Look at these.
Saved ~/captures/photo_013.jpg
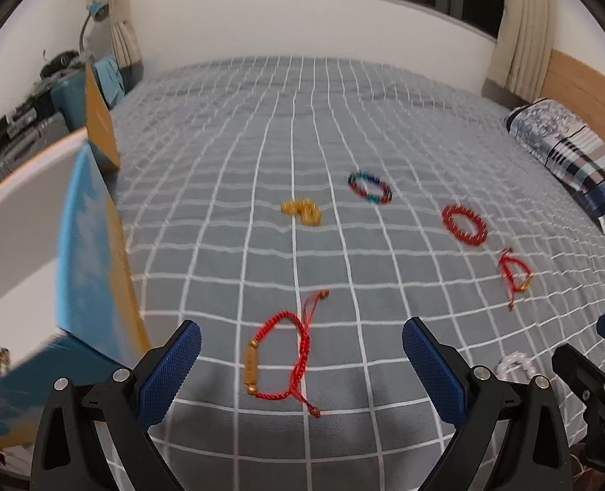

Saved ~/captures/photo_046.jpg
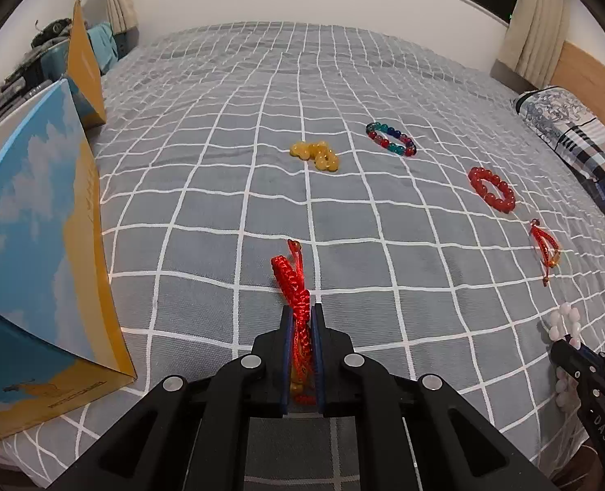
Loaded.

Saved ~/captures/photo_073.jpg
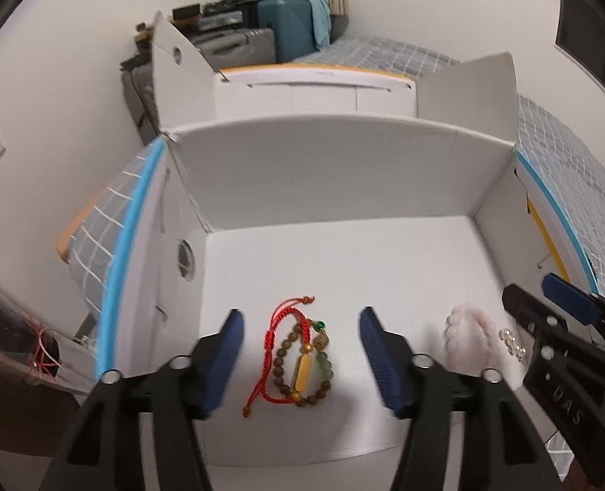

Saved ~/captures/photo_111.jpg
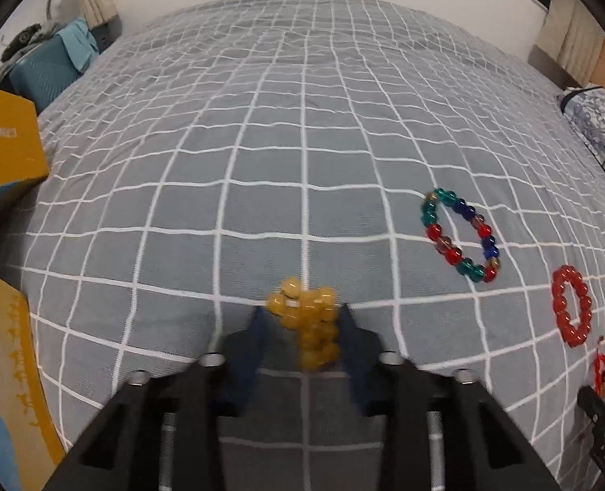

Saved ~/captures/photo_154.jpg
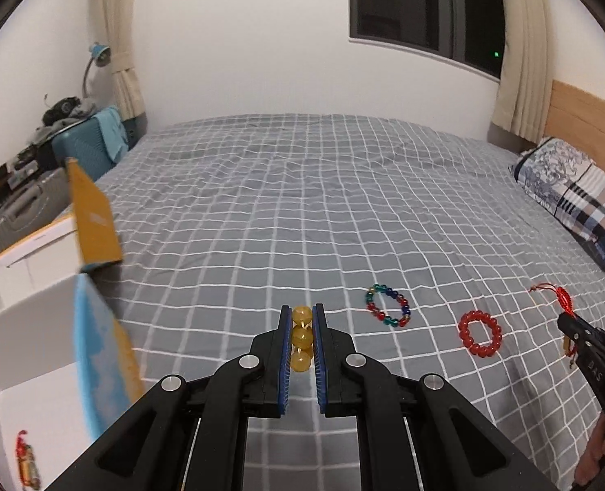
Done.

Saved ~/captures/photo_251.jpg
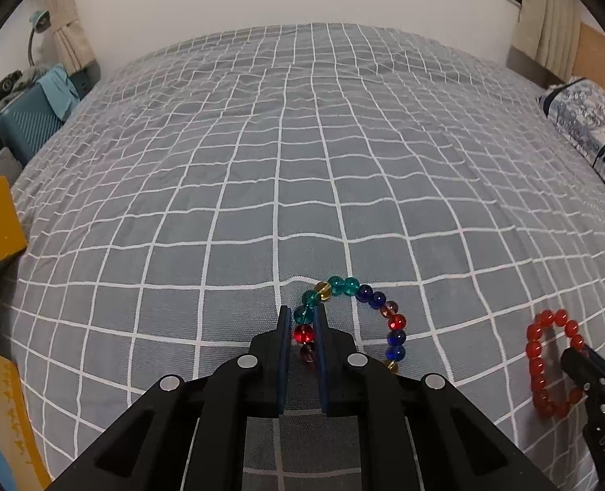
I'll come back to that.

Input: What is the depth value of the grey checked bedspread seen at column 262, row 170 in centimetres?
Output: 23.1 cm.
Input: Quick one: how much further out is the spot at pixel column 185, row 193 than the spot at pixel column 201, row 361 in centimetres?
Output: 8.8 cm.
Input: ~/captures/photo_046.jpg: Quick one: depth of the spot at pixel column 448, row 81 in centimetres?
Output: 62.4 cm.
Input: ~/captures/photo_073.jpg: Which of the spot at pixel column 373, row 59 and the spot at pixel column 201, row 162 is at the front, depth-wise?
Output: The spot at pixel column 201, row 162.
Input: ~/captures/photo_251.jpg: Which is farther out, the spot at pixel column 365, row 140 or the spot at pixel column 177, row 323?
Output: The spot at pixel column 365, row 140.
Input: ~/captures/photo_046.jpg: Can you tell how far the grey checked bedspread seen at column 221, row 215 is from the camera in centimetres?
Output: 16.8 cm.
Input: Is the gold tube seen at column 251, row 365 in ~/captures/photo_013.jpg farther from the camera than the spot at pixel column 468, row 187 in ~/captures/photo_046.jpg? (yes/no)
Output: No.
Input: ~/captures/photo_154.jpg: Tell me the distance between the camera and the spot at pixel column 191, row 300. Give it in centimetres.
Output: 30.1 cm.
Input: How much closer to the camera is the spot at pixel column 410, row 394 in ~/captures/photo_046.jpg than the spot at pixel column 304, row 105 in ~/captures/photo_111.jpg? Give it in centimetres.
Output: 15.5 cm.
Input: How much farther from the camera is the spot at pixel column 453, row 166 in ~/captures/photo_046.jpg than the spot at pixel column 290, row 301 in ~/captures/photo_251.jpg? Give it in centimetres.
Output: 10.3 cm.
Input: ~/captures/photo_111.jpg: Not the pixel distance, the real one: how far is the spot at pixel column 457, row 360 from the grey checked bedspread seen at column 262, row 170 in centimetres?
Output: 16.2 cm.
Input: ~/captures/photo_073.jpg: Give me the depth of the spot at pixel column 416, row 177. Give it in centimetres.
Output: 21.8 cm.
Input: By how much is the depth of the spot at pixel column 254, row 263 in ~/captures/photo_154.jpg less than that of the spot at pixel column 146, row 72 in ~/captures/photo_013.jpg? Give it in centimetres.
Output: 48.1 cm.
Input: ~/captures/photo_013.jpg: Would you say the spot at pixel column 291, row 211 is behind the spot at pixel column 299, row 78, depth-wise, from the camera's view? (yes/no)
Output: No.
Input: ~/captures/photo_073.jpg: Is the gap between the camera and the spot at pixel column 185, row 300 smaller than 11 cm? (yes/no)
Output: No.
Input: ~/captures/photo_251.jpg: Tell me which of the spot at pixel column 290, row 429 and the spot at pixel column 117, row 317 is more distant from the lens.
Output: The spot at pixel column 117, row 317.
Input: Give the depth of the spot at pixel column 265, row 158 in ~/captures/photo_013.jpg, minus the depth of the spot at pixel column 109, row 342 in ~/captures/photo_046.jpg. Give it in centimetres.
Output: 27.3 cm.
